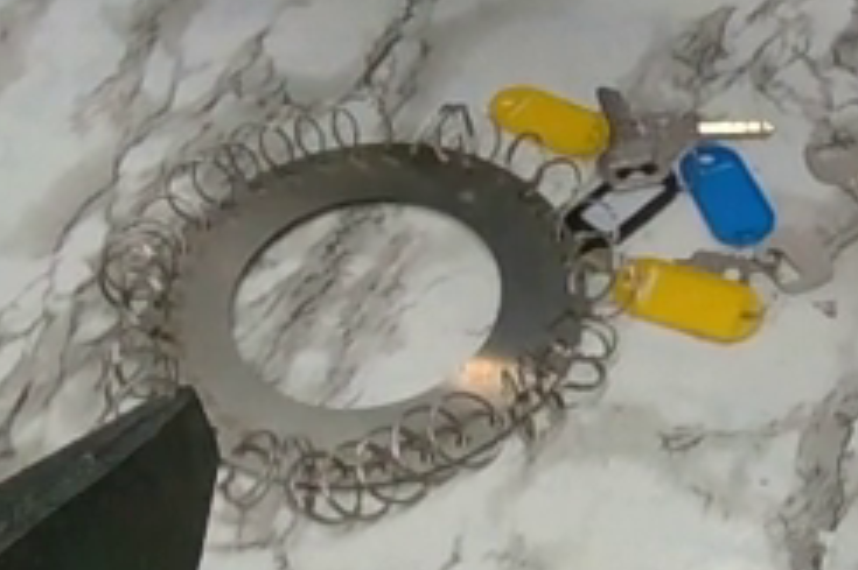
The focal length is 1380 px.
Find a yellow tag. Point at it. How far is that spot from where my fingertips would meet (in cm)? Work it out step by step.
Where the fingertips would meet: pixel (559, 434), depth ≈ 14.9 cm
Yellow tag: pixel (691, 298), depth ≈ 43.5 cm
Ahead = object depth − fingertip depth = 43.5 − 14.9 = 28.6 cm
Right of the fingertips ≈ 2.9 cm
Down from the fingertips ≈ -0.7 cm
Distance = √(ahead² + right² + down²) = √(28.6² + 2.9² + (-0.7)²) = 28.8 cm
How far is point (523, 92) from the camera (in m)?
0.501
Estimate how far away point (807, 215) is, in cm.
46.4
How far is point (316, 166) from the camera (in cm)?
47.9
